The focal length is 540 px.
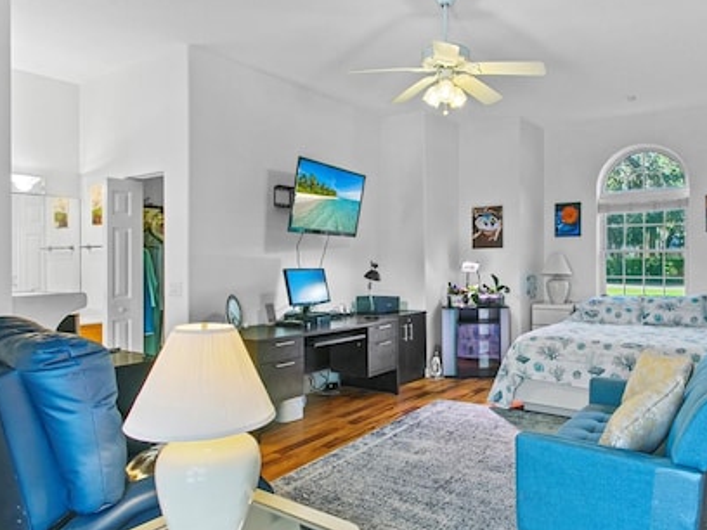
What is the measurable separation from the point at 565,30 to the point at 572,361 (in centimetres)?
246

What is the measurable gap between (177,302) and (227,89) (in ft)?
5.68

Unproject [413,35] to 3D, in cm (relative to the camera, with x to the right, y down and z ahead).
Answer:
(43, -160, 371)

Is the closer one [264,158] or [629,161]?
[264,158]

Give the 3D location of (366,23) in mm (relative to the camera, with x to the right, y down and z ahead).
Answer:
(99, -1608, 3583)

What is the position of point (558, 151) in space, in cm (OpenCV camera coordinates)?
(251, -138, 627)

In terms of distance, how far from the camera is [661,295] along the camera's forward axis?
5.57 metres

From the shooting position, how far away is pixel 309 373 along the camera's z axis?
5120 mm

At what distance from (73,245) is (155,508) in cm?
388

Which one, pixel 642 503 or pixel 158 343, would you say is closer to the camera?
pixel 642 503

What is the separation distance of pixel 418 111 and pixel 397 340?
2473 millimetres

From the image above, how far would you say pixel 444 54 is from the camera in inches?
116

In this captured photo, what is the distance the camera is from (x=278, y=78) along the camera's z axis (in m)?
4.85

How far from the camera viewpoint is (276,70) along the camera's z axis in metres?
4.64

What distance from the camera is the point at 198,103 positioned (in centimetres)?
426

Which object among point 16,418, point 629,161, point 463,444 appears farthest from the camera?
point 629,161

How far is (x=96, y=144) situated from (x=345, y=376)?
3.01 metres

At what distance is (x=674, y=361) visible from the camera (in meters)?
2.43

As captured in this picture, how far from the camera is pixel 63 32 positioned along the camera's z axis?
3.98m

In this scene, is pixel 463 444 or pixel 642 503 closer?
pixel 642 503

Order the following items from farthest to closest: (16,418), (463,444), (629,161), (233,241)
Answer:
(629,161)
(233,241)
(463,444)
(16,418)

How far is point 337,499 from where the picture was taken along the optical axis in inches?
114

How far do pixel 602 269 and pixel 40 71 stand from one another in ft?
19.1
